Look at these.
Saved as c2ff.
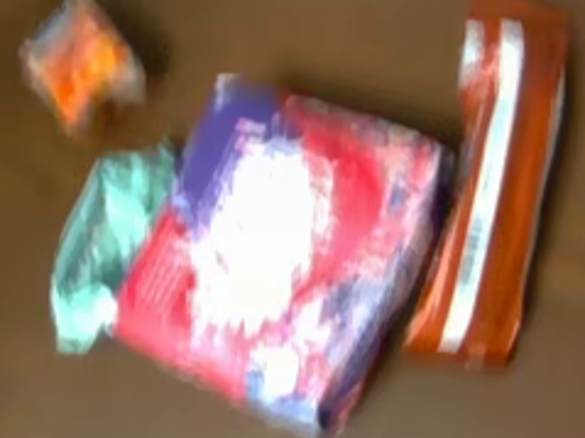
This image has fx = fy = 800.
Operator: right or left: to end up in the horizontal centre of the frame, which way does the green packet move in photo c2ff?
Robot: right
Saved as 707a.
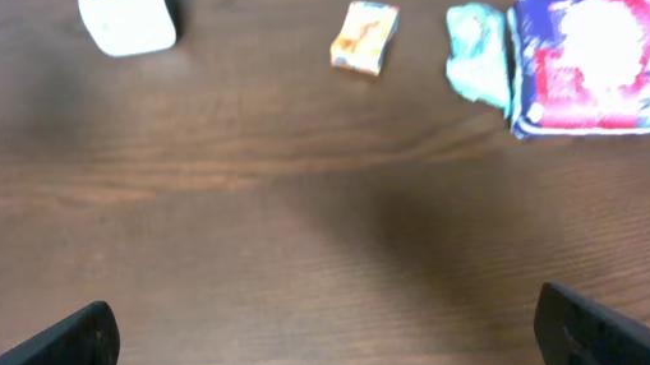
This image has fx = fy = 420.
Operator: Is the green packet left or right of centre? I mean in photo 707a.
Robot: right
